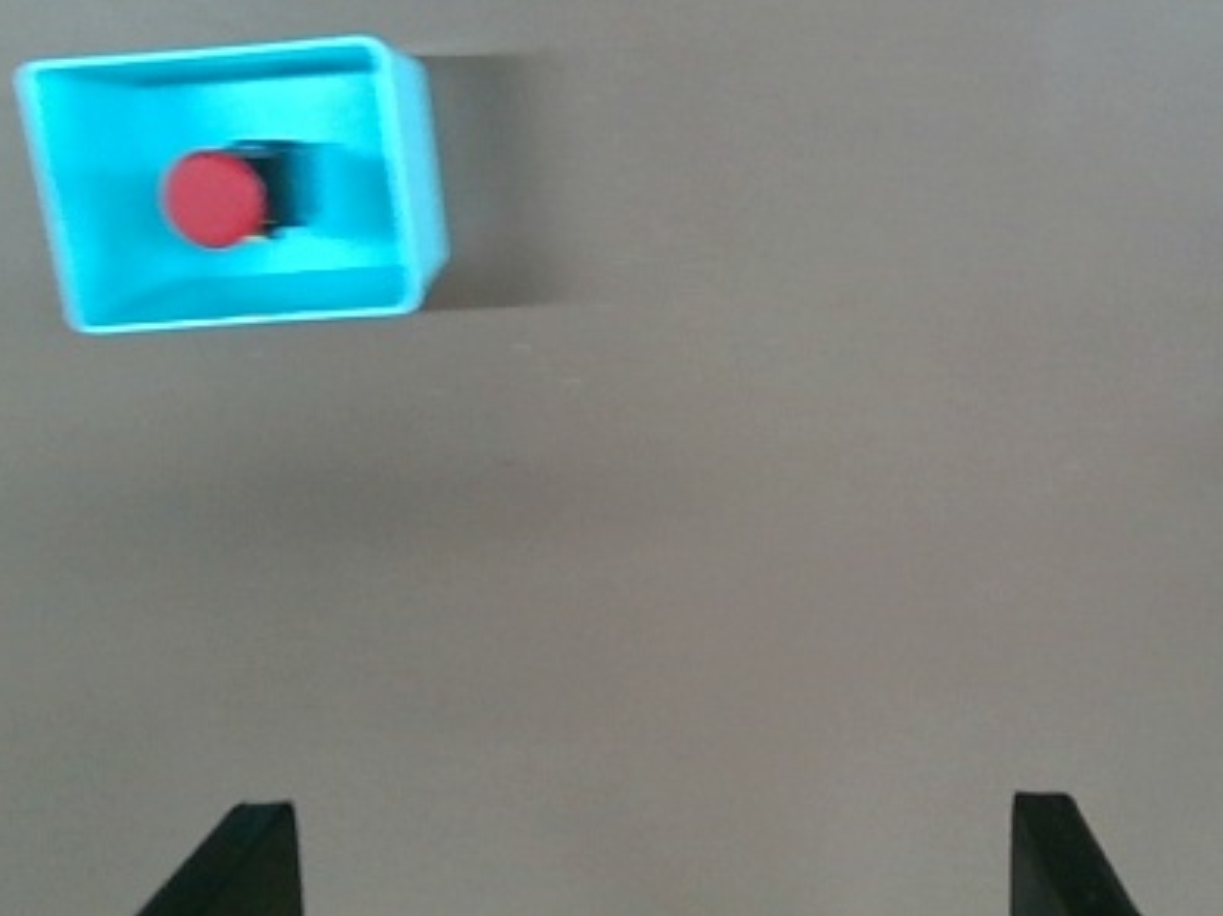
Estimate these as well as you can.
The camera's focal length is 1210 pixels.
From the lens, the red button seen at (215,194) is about 0.463 m away.
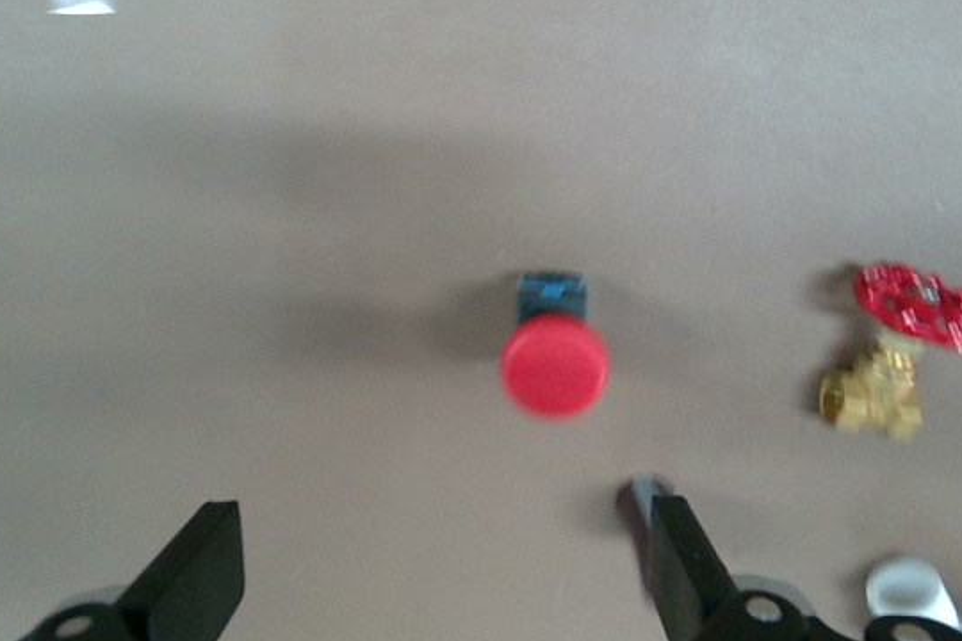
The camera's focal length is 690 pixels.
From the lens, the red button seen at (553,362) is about 0.243 m away.
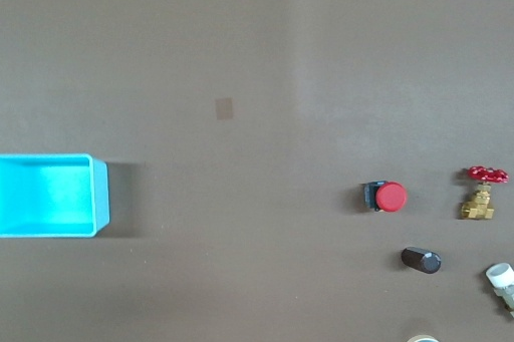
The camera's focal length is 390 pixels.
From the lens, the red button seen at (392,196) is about 0.496 m away.
